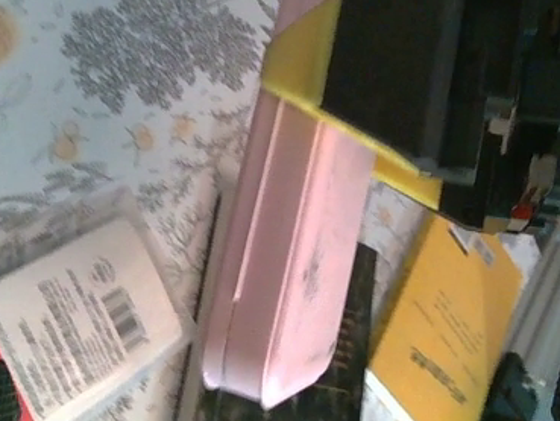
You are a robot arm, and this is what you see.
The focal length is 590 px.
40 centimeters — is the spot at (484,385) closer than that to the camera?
No
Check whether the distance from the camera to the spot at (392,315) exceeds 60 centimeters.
No
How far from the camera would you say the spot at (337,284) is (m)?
Around 0.244 meters
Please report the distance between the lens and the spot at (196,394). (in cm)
Around 32.6 centimeters
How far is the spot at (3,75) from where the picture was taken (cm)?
Around 28.5 centimeters
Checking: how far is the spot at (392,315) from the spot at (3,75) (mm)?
Around 318 millimeters
